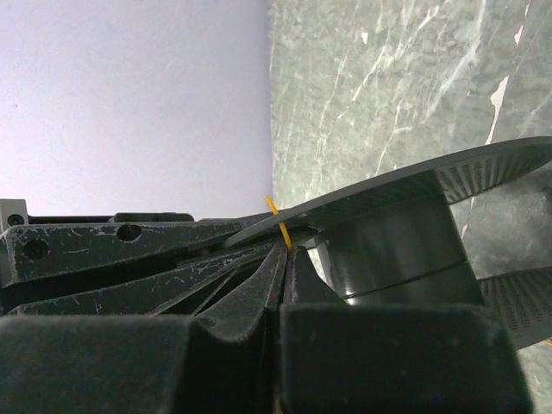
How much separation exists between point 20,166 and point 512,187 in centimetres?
73.0

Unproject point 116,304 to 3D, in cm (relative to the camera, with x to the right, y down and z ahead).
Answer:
(-6.2, 3.8, 15.1)

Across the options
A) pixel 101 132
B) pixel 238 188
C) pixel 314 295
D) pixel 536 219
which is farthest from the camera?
pixel 238 188

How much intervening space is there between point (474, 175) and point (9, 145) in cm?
71.7

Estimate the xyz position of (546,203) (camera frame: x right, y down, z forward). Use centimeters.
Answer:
(16.9, -0.2, 21.9)

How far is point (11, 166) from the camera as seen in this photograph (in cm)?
66.0

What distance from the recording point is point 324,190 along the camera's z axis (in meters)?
0.55

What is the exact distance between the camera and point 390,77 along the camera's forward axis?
0.35 metres

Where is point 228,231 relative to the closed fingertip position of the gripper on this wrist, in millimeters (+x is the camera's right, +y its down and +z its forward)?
(-27, -7, 19)

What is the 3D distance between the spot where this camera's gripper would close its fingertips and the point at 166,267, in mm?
56

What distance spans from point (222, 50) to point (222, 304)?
0.66 meters

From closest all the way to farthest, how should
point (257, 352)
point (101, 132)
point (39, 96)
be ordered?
point (257, 352), point (39, 96), point (101, 132)

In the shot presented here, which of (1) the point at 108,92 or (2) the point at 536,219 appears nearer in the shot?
(2) the point at 536,219

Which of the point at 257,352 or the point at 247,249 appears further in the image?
the point at 247,249

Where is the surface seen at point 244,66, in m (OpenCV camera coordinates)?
(-0.057, -0.258, 0.692)

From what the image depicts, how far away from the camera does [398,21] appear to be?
1.054ft

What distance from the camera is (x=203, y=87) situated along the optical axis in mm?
691

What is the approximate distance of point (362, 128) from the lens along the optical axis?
41.2 centimetres

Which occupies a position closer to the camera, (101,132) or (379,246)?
(379,246)

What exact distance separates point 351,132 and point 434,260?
293mm

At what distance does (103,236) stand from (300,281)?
0.318 ft

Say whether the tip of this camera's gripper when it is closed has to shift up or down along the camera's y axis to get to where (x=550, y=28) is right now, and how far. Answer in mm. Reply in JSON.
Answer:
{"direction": "up", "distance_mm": 119}

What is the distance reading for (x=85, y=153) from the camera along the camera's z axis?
68.5cm

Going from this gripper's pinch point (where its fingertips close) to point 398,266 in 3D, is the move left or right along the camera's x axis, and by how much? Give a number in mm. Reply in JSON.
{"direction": "right", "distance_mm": 50}

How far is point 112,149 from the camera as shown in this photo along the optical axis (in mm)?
698

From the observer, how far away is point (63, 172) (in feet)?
2.27

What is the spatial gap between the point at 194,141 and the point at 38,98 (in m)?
0.25
